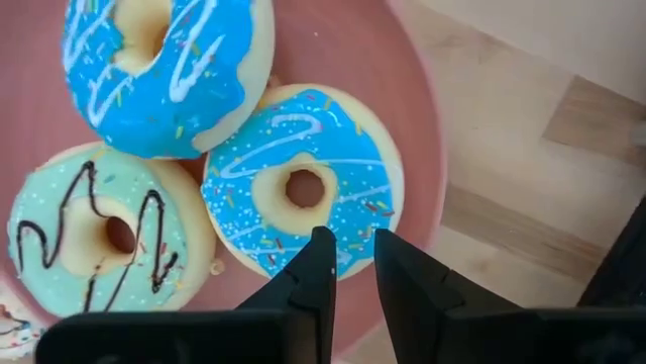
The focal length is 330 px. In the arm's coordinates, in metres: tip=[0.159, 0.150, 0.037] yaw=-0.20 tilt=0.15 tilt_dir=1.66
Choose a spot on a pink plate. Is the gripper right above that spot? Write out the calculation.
Pink plate: at (405, 91)
Where the gripper would land: (355, 234)
Error right in the image ≈ 0.020 m
Error up in the image ≈ 0.050 m
Image right, in the arm's axes = (cos(yaw), sin(yaw)) = (cos(-0.20), sin(-0.20)) = (0.980, -0.199)
Image up, in the arm's axes = (-sin(yaw), cos(yaw)) = (0.199, 0.980)
Move = error right × image right + error up × image up = 0.020 × (0.980, -0.199) + 0.050 × (0.199, 0.980) = (0.030, 0.045) m
Goal = tip + move = (0.159, 0.150) + (0.030, 0.045) = (0.189, 0.195) m
Length of the move = √(0.030² + 0.045²) = 0.054 m
Lined up (within 0.02 m)? 0.054 ≥ 0.02, so no
